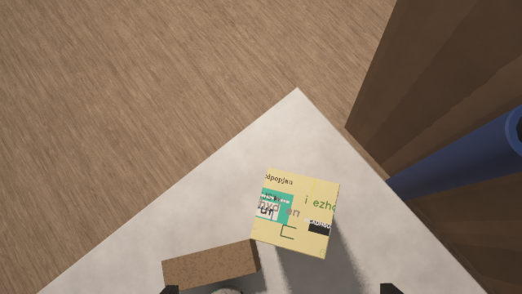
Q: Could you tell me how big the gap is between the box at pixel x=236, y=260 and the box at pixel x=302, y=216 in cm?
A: around 2.4 centimeters
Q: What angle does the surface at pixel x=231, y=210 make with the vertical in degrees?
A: around 90 degrees
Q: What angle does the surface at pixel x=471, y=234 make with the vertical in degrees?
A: around 0 degrees
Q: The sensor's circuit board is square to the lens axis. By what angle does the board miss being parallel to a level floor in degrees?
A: around 15 degrees
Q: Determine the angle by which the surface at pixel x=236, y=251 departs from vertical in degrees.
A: around 90 degrees
